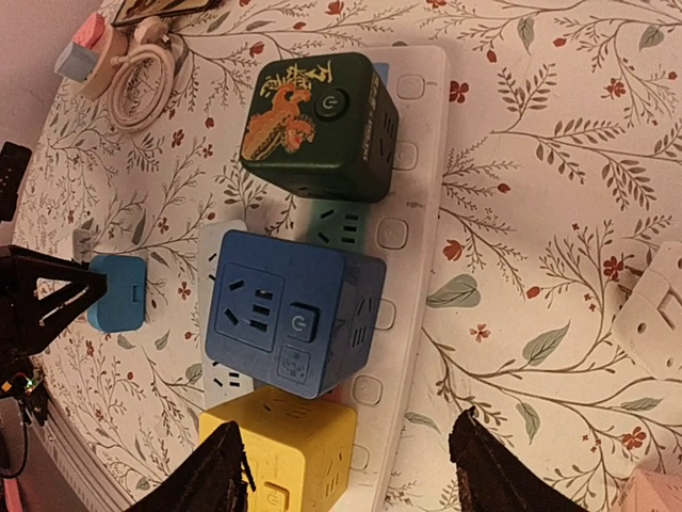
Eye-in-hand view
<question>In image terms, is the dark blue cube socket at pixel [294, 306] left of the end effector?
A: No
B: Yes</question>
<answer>B</answer>
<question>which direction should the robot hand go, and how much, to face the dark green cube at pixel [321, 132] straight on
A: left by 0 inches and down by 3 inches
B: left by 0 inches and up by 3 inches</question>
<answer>B</answer>
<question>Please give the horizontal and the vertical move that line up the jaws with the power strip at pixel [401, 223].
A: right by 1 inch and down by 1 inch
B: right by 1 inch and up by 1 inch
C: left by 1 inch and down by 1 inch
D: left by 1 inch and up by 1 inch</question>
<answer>B</answer>
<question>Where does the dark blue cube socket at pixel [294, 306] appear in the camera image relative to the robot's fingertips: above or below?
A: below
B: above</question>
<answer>B</answer>
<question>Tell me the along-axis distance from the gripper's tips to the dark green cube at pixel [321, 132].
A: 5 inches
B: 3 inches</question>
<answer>B</answer>
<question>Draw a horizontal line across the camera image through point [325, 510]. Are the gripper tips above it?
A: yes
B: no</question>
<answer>A</answer>
